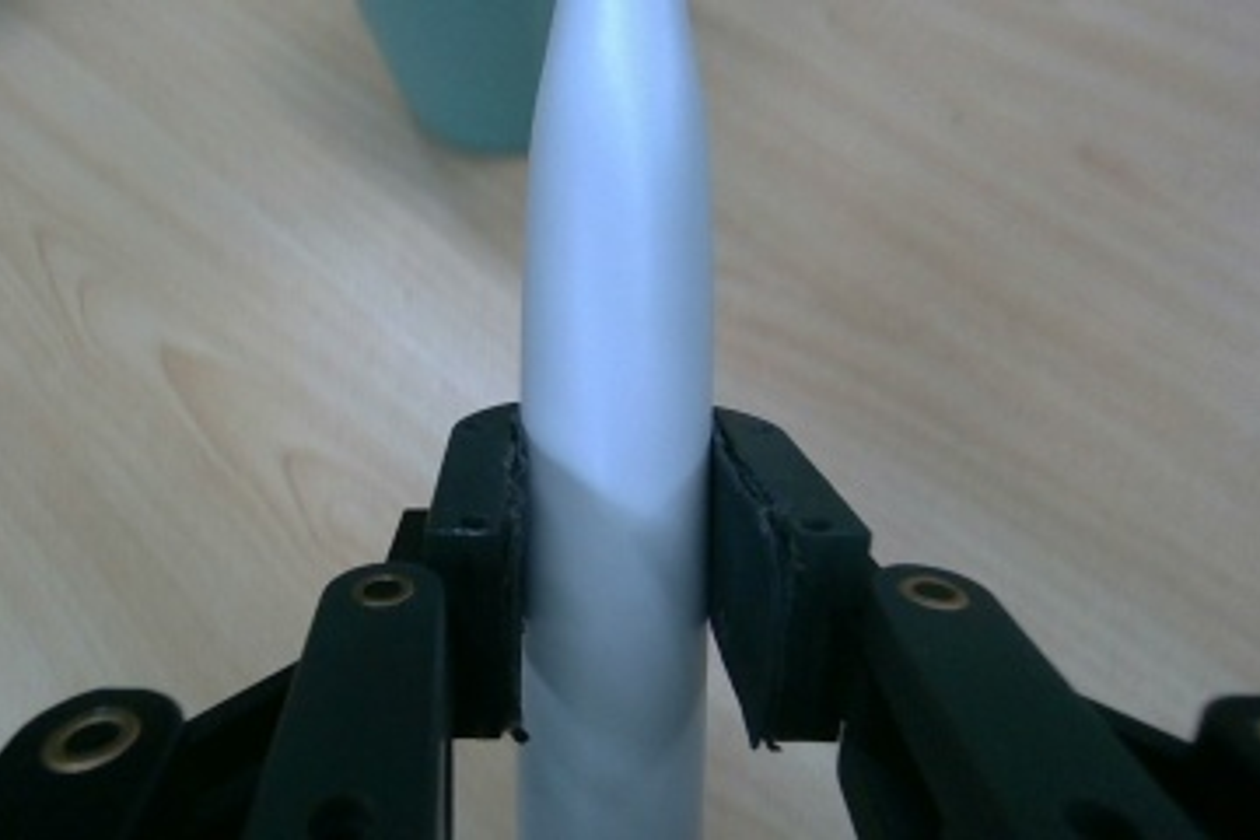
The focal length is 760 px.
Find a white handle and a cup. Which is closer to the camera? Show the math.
White handle: at (617, 404), depth ≈ 8.7 cm
Cup: at (460, 68), depth ≈ 22.0 cm
Compare the depths: 8.7 < 22.0
Closer: white handle
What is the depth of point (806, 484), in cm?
8.1
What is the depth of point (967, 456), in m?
0.199
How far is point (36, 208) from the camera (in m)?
0.260
